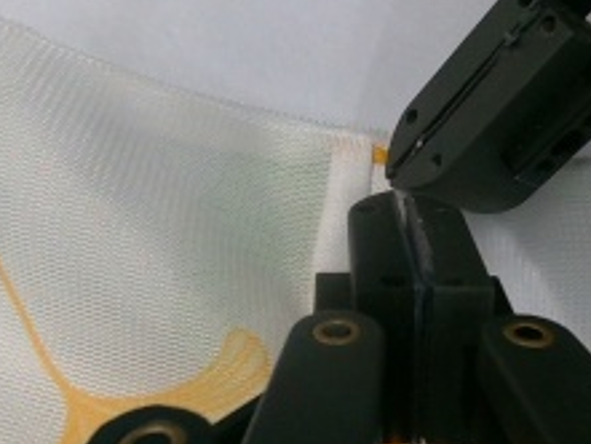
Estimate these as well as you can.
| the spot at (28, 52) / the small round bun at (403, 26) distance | not in view |
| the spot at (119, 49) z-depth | 14.0 centimetres |
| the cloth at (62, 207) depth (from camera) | 12.4 centimetres |
